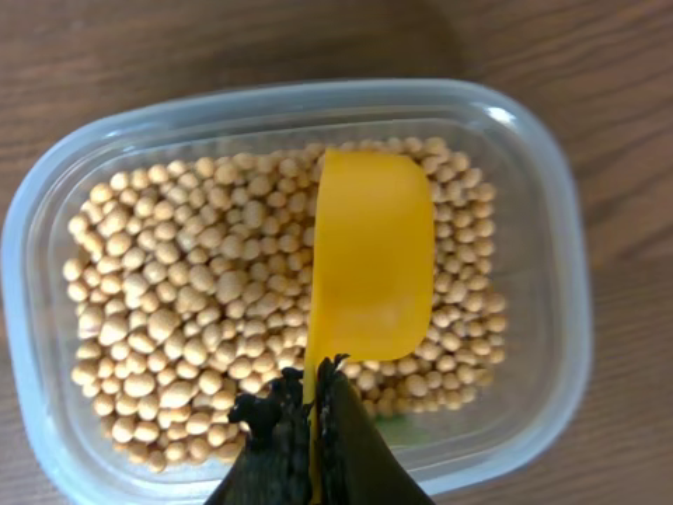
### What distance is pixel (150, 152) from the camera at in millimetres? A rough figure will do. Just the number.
128

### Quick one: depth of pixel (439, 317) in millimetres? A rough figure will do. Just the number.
162

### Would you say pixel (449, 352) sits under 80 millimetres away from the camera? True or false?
false

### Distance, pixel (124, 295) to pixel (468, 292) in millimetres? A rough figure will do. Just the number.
114

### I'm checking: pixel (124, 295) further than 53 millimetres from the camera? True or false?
true

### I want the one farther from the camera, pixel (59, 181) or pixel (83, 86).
pixel (83, 86)

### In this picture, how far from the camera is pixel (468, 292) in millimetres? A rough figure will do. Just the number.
163

